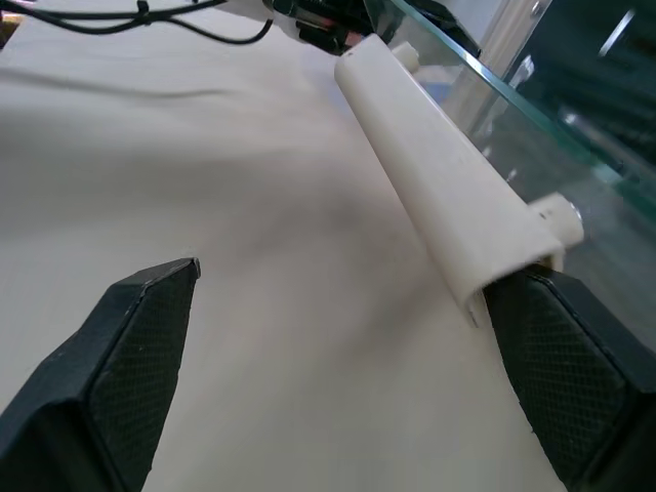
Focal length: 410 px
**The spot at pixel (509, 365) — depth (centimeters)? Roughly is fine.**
about 8cm

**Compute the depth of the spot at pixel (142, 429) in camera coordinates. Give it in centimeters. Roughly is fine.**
about 7cm

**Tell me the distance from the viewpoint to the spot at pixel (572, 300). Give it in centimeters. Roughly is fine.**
about 7cm

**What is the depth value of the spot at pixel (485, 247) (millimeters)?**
about 86mm

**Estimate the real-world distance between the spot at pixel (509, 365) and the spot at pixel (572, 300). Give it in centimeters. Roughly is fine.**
about 2cm

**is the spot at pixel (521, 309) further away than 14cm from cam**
no

